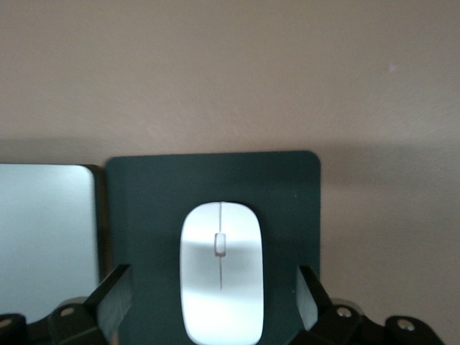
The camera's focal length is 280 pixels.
The along-axis distance from the fingertips to the mouse at [221, 269] works out to 0.030 metres.
